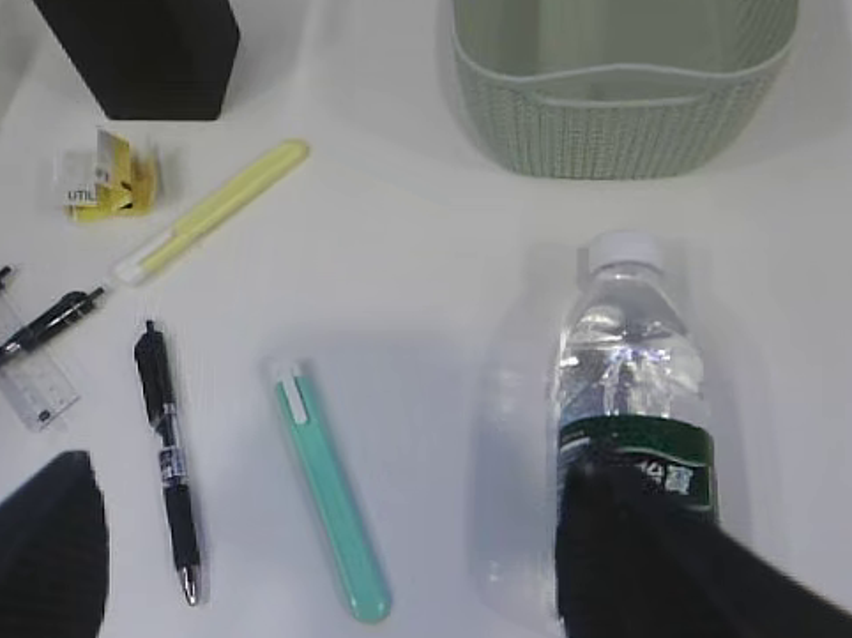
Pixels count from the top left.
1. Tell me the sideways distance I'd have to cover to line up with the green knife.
Close to 0.006 m to the right.
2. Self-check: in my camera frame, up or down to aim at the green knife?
Down in the wrist-cam view.
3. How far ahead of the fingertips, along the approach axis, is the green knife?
0.221 m from the fingertips.
